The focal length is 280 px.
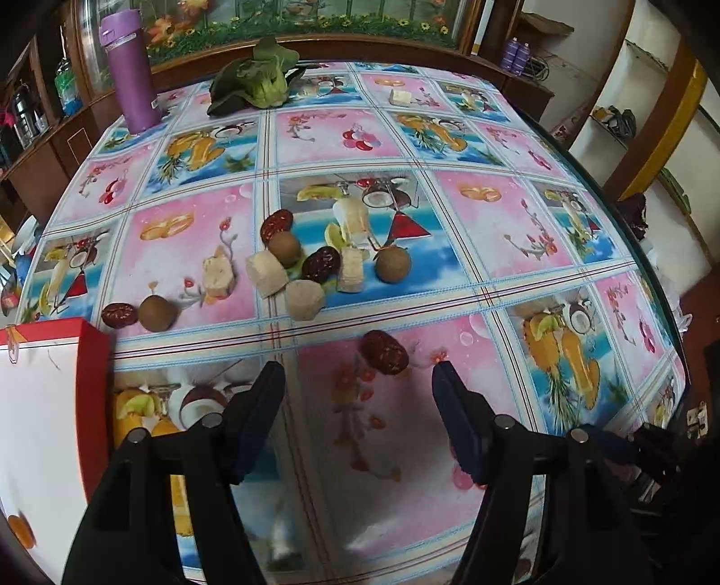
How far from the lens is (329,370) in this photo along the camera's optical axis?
0.147 metres

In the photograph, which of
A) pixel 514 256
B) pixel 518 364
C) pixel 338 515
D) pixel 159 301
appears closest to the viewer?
pixel 338 515

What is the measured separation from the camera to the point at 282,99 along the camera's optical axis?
0.930 feet

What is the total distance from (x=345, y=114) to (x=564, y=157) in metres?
0.405

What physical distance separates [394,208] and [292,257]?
0.315 feet

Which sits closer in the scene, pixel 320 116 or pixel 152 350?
pixel 152 350

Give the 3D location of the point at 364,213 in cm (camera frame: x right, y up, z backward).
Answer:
(0.6, 6.3, -20.6)

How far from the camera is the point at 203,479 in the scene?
50mm

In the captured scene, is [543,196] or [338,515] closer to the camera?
[338,515]

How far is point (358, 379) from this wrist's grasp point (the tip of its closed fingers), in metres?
0.018

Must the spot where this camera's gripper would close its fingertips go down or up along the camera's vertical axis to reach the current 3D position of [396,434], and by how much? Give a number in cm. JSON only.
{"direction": "down", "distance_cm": 3.8}

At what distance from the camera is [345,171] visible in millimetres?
229

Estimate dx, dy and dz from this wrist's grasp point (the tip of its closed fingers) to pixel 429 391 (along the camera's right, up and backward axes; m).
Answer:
(0.041, -0.019, -0.015)

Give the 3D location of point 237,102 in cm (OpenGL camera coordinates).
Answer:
(-15.6, 25.4, -27.1)

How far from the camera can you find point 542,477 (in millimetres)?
118

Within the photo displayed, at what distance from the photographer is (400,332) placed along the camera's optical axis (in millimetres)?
162

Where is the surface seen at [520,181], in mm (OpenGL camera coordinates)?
(195, 138, -268)

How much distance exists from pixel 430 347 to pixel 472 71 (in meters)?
1.490

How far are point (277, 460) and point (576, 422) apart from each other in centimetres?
20.1

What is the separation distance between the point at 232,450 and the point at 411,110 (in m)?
0.420

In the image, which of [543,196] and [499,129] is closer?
[543,196]

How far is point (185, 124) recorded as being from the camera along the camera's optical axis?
0.268m

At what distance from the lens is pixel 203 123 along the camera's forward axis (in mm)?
268

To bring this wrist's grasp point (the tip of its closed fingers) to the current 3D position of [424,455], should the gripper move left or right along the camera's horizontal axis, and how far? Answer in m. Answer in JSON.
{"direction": "right", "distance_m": 0.036}

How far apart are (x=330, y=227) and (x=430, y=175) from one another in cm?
12.1

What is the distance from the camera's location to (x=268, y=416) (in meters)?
0.091

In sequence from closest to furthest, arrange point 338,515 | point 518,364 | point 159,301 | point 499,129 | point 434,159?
point 338,515 → point 159,301 → point 518,364 → point 434,159 → point 499,129
